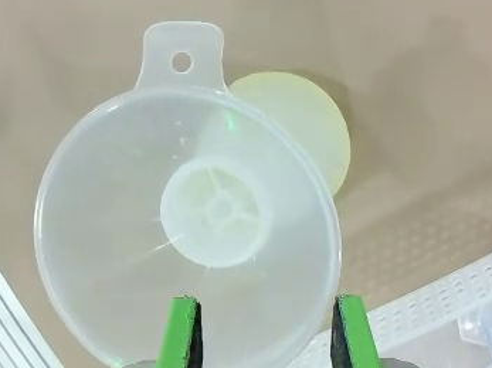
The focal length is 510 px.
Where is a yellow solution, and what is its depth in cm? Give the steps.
Position in the image: (312, 122)
Endpoints: (259, 72), (350, 164)
Size in pixels = √((350 - 259)² + (164 - 72)²) = 129 px
Physical size ≈ 8.9 cm
Distance = focal length × physical size / size in pixels = 510 × 8.9 / 129 = 35.2 cm
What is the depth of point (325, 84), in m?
0.34
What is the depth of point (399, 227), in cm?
36.1
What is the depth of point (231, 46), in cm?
35.1
